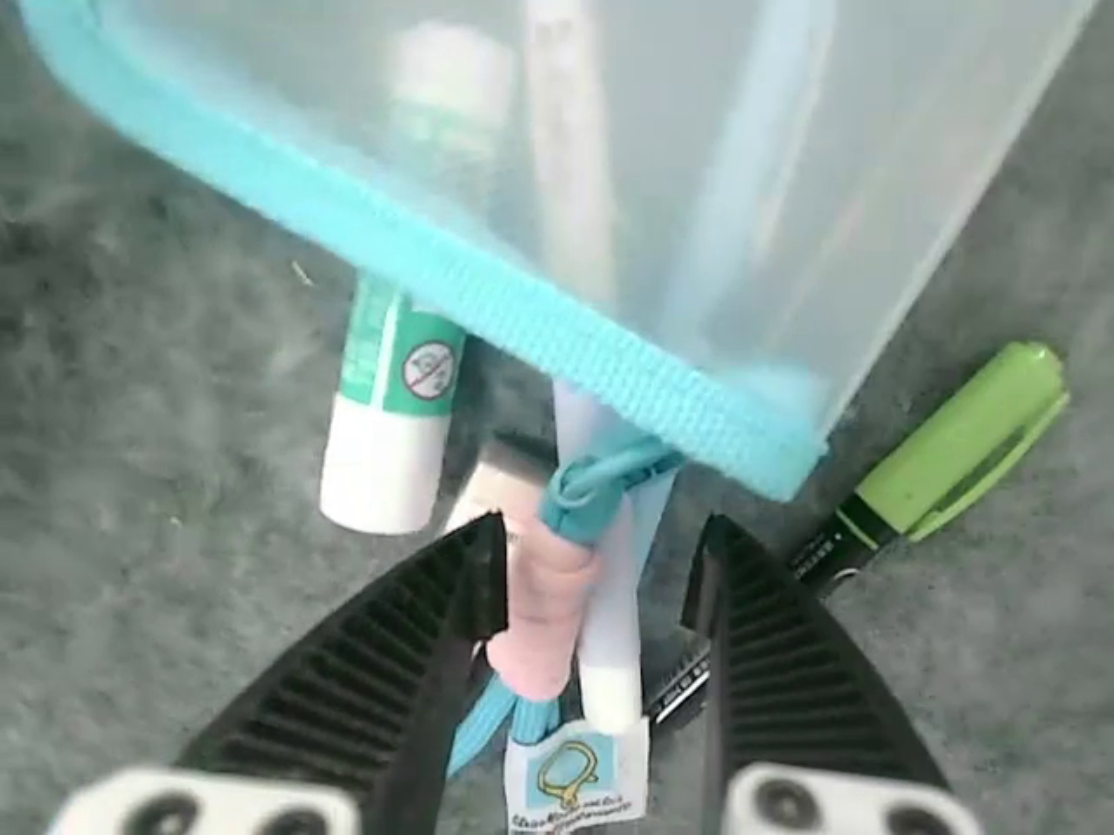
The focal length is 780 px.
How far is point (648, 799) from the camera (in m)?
0.17
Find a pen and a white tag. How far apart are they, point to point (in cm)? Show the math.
Pen: at (984, 430), depth ≈ 14.1 cm
White tag: at (575, 781), depth ≈ 15.2 cm
Offset across the image ≈ 10.0 cm
Depth offset = 15.2 − 14.1 = 1.1 cm
Straight-line distance = √(offset across the image² + depth offset²) = √(10.0² + 1.1²) = 10.1 cm
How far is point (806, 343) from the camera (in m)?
0.15
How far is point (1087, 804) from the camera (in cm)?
17.5
